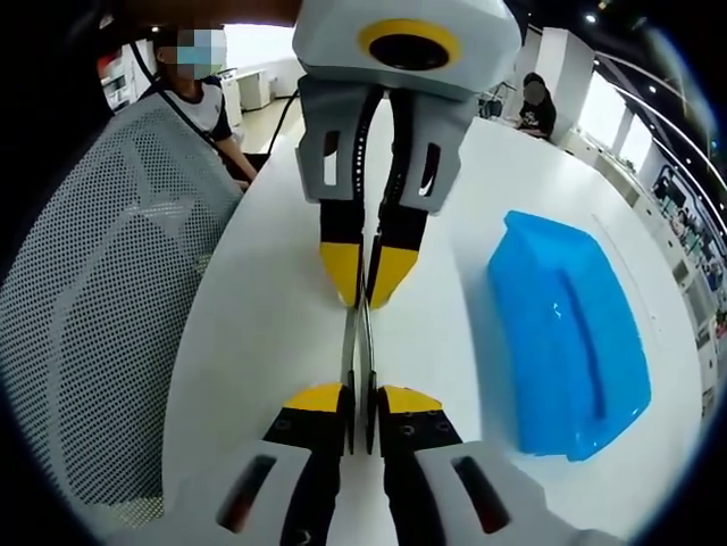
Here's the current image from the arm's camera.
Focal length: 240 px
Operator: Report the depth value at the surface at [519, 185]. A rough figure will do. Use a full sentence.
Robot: In camera coordinates, the surface at [519, 185] has a depth of 11 in.
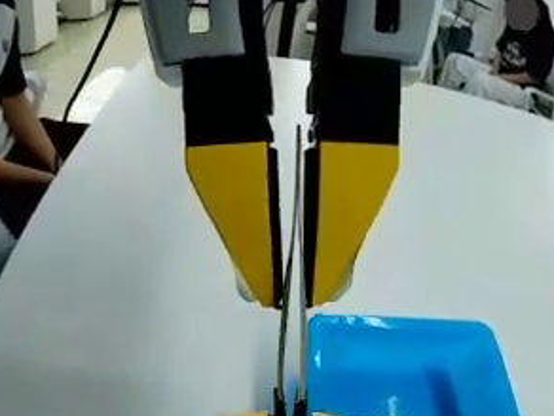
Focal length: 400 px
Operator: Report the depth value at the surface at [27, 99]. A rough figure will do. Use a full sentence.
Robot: In camera coordinates, the surface at [27, 99] has a depth of 30 in.
